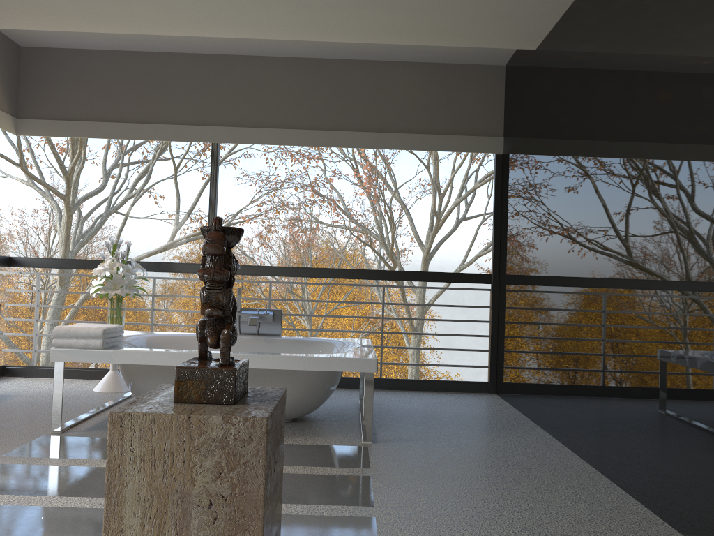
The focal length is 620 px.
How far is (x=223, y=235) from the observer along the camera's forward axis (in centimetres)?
125

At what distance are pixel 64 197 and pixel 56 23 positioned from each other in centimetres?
1338

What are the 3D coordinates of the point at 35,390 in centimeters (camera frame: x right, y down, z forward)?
(-258, 103, 497)

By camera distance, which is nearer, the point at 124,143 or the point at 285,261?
the point at 124,143

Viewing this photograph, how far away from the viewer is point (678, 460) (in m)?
2.49

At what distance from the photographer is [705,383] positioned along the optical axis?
2328mm

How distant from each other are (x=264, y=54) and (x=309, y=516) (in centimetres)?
431

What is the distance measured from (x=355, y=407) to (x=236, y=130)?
2706 millimetres

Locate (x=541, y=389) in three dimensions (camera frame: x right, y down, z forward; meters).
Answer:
(1.28, 0.88, 4.29)

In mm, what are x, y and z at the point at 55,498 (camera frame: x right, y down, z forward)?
(-1268, 995, 2600)

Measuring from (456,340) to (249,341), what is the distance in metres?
3.31

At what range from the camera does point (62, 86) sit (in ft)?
18.5

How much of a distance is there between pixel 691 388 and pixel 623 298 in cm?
71

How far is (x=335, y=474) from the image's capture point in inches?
120

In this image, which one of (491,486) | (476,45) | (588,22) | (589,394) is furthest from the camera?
(476,45)

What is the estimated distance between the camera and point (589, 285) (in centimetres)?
349

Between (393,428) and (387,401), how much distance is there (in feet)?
3.04

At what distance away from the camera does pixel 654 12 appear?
2.84 meters

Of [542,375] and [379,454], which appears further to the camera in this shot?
[542,375]

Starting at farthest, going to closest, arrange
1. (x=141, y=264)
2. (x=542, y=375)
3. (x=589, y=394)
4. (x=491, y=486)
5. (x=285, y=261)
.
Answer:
(x=285, y=261), (x=141, y=264), (x=542, y=375), (x=589, y=394), (x=491, y=486)

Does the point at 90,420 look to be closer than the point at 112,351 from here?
No

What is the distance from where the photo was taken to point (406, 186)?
25.1 feet

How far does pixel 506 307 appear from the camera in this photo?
532cm
